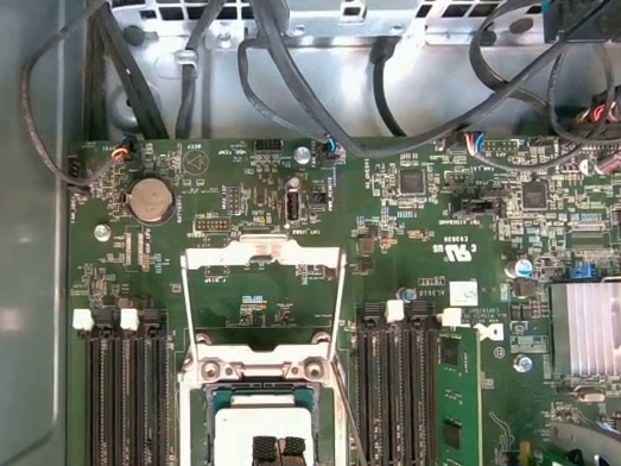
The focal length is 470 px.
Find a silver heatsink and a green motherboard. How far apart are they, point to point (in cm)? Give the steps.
Silver heatsink: at (594, 313), depth ~ 20.7 cm
Green motherboard: at (457, 277), depth ~ 21.9 cm
Difference in the image plane ~ 5.8 cm
Depth difference = 21.9 - 20.7 = 1.2 cm
Straight-line distance = sqrt(difference in the image plane**2 + depth difference**2) = sqrt(5.8**2 + 1.2**2) = 5.9 cm
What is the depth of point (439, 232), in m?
0.220
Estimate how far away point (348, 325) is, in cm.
21.8
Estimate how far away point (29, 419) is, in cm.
18.7
